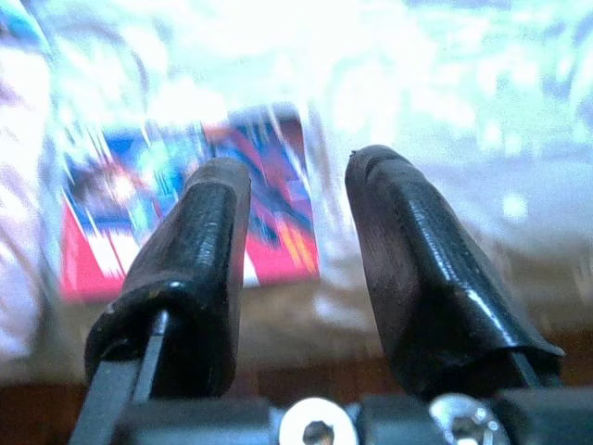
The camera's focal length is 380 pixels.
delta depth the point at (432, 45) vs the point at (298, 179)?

76 millimeters.

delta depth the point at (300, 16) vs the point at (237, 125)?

65 millimeters.

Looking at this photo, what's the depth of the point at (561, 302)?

357 millimeters.

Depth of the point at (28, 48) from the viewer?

369 millimeters.

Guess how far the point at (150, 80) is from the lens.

391 millimeters.

